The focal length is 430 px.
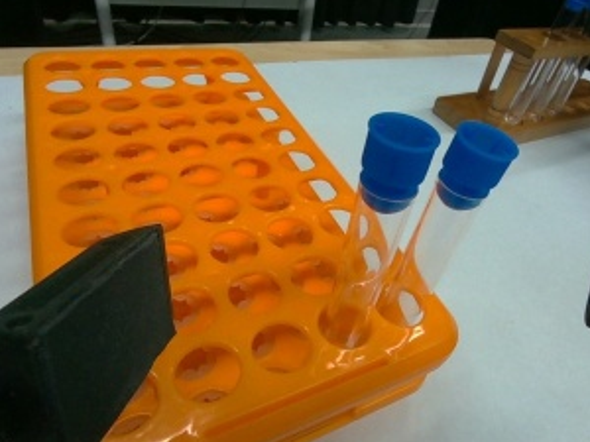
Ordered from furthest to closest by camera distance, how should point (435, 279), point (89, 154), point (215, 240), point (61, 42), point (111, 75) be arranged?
point (61, 42), point (111, 75), point (89, 154), point (215, 240), point (435, 279)

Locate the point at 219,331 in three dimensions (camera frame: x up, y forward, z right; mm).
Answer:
(-34, 134, -23)

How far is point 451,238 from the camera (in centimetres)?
12.2

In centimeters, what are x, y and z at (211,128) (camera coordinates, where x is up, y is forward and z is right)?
(4.6, 21.8, -4.1)

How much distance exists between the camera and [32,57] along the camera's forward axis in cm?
24.9

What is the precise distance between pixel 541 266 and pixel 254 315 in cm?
19.1

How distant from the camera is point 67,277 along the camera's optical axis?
6.9 cm

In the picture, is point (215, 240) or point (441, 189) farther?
point (215, 240)

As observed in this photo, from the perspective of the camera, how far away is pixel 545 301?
0.221m

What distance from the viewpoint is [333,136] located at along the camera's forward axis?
32.3cm

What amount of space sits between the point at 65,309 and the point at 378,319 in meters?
0.103

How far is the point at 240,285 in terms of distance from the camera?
0.149 metres

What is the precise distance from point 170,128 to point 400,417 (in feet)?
0.573

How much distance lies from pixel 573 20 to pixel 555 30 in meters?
0.016

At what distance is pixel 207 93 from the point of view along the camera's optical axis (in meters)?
0.247

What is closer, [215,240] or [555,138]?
[215,240]

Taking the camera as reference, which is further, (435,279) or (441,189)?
(435,279)

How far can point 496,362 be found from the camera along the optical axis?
19.0cm

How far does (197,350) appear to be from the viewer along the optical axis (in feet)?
0.424

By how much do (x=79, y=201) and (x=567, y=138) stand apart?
397 millimetres

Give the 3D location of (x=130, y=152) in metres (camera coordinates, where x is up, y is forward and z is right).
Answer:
(0.031, 0.202, -0.074)

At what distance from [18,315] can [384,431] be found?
0.469 ft

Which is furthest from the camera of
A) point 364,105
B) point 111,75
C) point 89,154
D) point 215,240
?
point 364,105
